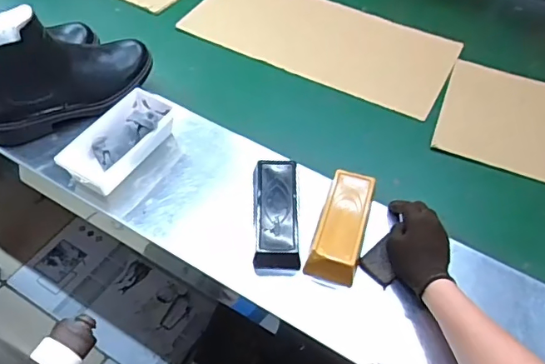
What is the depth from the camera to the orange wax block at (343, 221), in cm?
66.6
